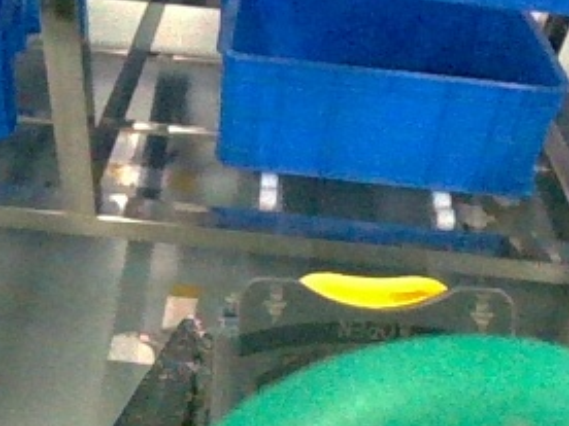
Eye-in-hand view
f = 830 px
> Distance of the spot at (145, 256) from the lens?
128.4cm
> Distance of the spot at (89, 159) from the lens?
91.4cm
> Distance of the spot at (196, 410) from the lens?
8.8cm
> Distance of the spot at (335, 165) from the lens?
106.2cm
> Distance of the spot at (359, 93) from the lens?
100.1cm
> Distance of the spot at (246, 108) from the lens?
101.6cm
